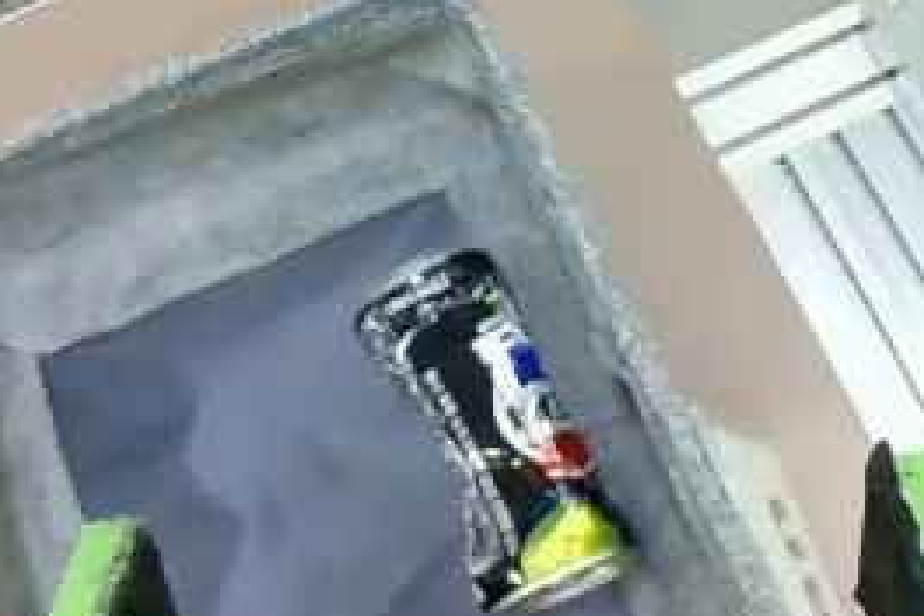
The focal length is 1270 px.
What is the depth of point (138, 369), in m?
0.437
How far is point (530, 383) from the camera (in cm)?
37.6
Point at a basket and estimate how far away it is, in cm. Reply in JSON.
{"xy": [201, 113], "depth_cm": 42.0}
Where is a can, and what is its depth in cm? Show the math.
Pixel: (495, 432)
Edges: (410, 272), (572, 598)
Span in pixels = sqrt((572 - 410)**2 + (598 - 272)**2) = 364 px
Real span ~ 11.1 cm
Distance from the camera = focal length * real span / span in pixels = 1270 * 11.1 / 364 = 38.7 cm
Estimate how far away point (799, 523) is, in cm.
37.2
